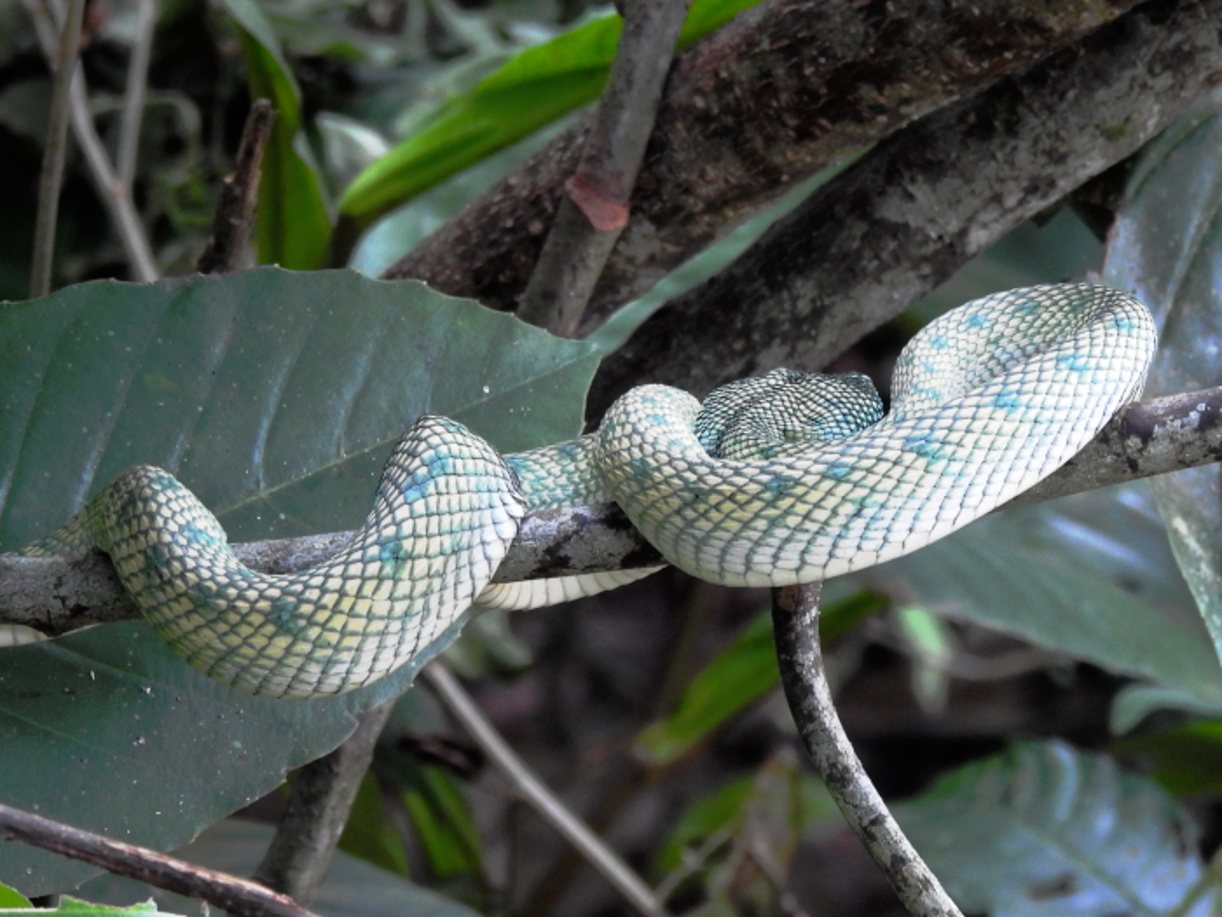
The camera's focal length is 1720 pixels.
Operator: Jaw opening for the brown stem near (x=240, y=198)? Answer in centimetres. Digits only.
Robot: 1.3
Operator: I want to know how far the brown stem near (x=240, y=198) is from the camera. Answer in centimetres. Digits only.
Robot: 57.4
